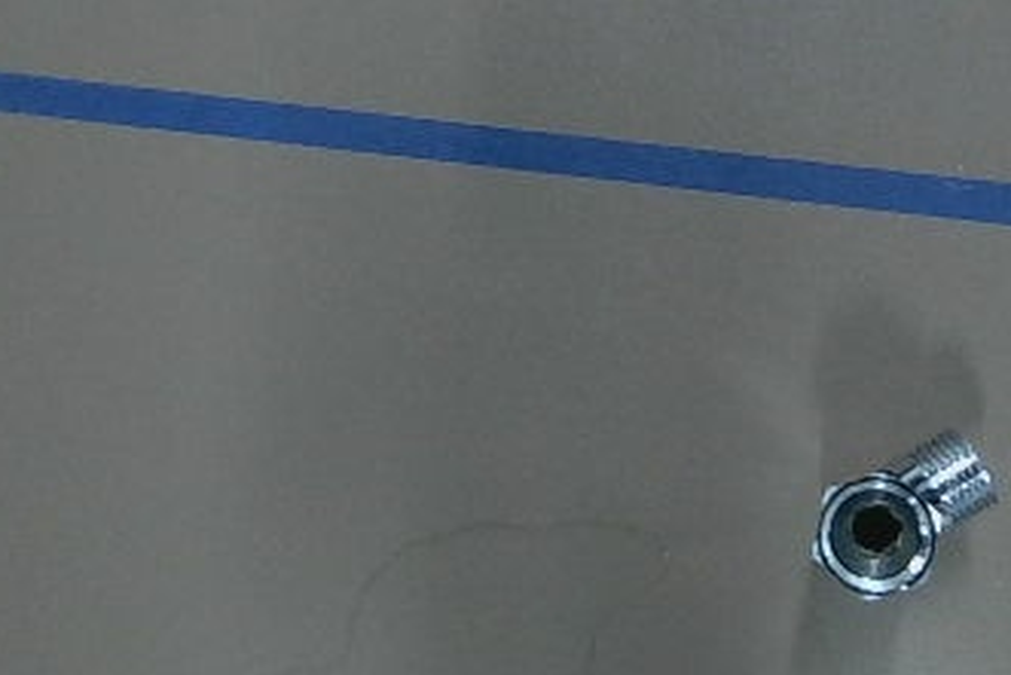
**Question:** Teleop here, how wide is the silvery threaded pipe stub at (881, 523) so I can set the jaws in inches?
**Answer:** 0.8 in

